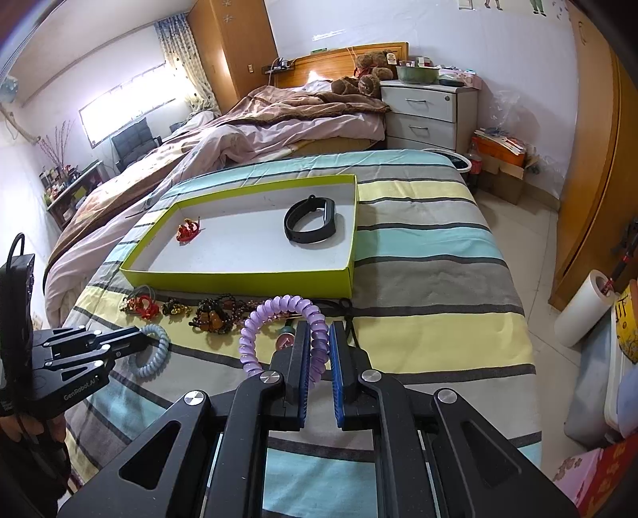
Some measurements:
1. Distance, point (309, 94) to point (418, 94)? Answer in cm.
roughly 65 cm
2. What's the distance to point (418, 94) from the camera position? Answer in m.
roughly 0.83 m
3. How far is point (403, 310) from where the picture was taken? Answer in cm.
roughly 17 cm
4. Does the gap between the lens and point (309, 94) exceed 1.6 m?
nope
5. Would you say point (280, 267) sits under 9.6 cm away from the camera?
nope
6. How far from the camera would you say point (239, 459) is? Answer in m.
roughly 0.04 m
